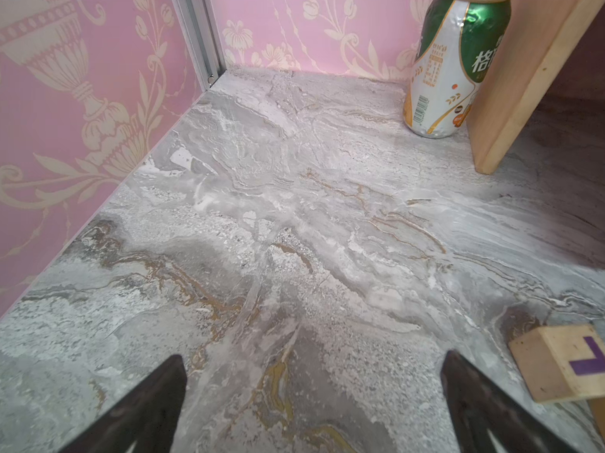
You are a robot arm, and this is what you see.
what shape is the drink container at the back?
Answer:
a cylinder
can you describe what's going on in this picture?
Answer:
a gripper with two dark fingers is over a grey marbled surface, and it doesn't seem to be holding anything. a drink can stands near the back beside a wooden panel, and there's a small wooden block with a purple mark at the right edge. the walls behind are pink with a pale floral pattern.
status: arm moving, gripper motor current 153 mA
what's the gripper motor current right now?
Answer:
153 mA
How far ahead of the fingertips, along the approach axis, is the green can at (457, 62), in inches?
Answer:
7.4
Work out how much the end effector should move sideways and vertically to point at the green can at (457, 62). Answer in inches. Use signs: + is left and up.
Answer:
(-4.8, 3.9)
